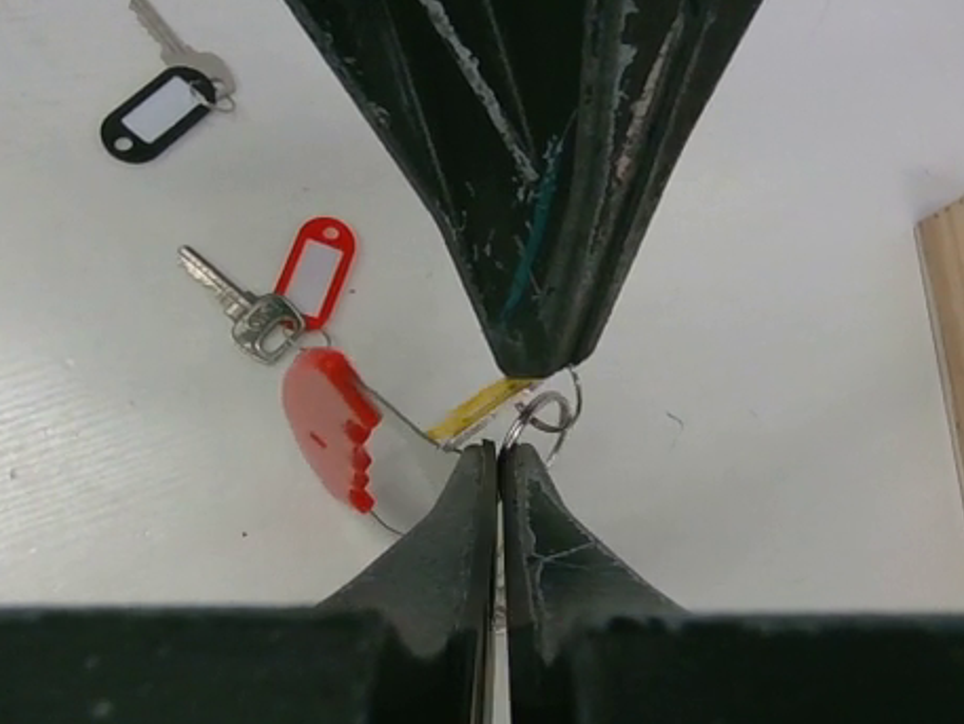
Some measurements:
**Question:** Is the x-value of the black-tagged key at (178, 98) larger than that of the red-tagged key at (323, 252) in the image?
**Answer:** no

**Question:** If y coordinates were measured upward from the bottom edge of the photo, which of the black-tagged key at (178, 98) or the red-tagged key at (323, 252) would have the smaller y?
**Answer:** the red-tagged key

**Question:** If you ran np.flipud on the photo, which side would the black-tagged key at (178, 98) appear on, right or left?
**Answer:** left

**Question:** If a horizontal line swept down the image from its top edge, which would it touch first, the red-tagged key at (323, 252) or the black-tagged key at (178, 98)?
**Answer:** the black-tagged key

